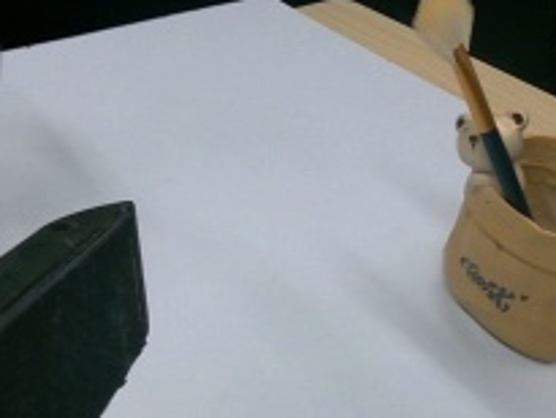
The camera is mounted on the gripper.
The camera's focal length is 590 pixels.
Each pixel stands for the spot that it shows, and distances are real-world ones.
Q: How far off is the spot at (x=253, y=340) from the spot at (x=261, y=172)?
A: 13 cm
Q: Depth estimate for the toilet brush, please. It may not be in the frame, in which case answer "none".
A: none
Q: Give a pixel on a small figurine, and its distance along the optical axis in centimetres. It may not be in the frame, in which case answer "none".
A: (x=505, y=137), 23 cm
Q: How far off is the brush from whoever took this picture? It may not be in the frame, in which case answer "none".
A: 21 cm
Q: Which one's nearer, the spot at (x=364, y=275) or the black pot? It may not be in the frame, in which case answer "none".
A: none
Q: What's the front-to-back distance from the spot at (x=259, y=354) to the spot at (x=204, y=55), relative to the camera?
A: 25 cm
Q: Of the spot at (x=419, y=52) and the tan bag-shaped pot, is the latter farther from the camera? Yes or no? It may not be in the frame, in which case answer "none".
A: no
